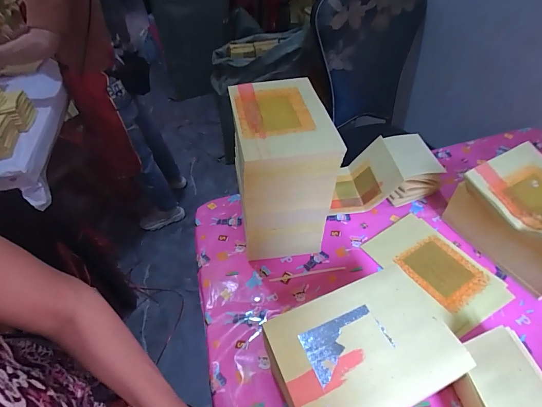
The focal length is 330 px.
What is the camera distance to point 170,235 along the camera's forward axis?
5.589 ft

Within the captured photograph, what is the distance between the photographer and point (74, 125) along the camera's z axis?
57.25 inches

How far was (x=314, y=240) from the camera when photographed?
2.197 ft

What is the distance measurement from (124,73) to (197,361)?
121.3cm

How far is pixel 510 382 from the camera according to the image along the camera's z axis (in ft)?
1.500

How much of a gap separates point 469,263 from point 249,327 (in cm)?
45.6

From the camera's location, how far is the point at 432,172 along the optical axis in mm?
712

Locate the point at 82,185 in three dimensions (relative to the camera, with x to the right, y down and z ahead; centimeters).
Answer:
(-94.5, -8.9, 162.7)

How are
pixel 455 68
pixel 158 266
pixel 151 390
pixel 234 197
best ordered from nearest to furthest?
pixel 151 390, pixel 234 197, pixel 455 68, pixel 158 266

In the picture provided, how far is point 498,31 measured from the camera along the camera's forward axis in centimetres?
121.5

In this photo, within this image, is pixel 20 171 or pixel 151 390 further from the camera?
pixel 20 171

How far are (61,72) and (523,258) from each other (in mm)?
1574

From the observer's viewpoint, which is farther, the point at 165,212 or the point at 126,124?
the point at 165,212

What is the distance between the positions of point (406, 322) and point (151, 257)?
4.751 ft

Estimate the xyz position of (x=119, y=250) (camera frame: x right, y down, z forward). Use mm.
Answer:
(-766, 235, 1640)

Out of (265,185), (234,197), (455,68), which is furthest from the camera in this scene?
(455,68)

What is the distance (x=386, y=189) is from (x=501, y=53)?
1033 millimetres

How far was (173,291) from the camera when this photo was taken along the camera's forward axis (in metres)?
1.510

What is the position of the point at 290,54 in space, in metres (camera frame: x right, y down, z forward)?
(0.091, -0.695, 1.522)

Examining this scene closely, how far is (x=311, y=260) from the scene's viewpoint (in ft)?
2.276

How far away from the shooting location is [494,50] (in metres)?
1.282

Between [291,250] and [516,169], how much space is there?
0.448m
